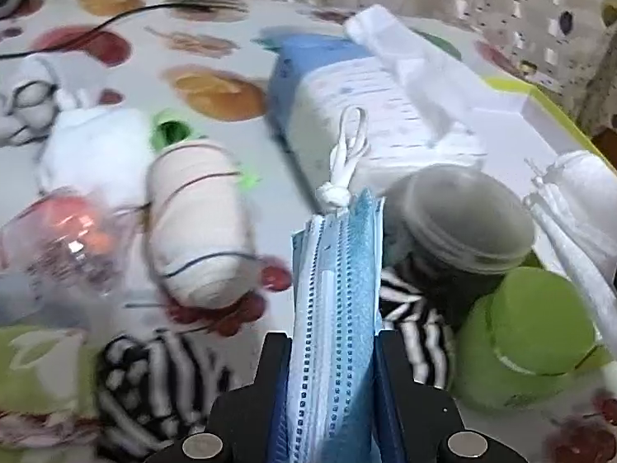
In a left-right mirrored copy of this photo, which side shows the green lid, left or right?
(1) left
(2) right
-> 1
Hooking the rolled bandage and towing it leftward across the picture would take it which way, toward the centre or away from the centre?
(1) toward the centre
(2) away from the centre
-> 2
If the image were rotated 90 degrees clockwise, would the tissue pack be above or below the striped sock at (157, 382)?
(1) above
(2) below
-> 2
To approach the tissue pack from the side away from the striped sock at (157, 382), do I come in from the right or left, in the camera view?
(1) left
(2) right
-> 2
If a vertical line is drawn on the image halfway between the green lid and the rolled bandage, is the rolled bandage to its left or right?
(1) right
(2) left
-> 2
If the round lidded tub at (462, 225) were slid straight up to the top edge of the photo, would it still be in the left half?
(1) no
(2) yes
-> 1
